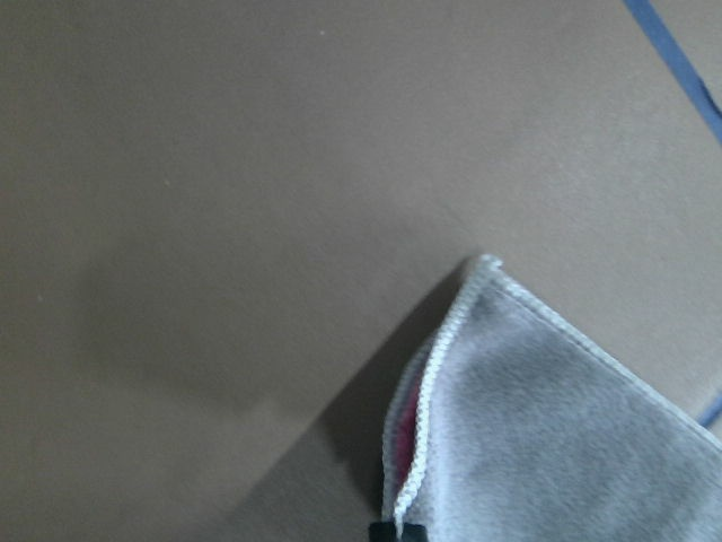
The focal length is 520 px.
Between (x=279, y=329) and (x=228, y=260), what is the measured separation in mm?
29

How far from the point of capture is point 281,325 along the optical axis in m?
0.180

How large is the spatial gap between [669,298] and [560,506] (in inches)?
3.78

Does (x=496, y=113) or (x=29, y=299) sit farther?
(x=496, y=113)

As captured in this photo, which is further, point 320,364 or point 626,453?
point 626,453

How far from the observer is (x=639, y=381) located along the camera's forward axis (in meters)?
0.212

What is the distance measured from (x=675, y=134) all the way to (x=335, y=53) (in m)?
0.143

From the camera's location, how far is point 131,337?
16.9 cm

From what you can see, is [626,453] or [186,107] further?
[626,453]

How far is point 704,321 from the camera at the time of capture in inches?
8.77

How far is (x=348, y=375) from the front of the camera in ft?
0.610

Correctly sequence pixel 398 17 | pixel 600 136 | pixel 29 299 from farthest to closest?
1. pixel 600 136
2. pixel 398 17
3. pixel 29 299

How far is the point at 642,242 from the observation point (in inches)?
8.40

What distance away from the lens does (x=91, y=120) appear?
0.163m

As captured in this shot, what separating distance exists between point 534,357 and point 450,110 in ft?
0.318

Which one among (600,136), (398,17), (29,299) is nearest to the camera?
(29,299)

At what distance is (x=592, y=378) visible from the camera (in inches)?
8.02

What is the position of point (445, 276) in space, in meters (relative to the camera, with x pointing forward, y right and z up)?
(0.193, 0.031, -0.001)

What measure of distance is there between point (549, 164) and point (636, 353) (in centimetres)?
8.6

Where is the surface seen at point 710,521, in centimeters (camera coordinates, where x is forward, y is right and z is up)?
(21.3, 14.3, -10.1)

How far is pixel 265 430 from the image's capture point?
0.180 meters

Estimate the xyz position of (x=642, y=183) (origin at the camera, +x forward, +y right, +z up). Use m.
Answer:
(0.212, 0.114, 0.037)

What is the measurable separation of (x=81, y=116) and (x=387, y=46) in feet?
0.338
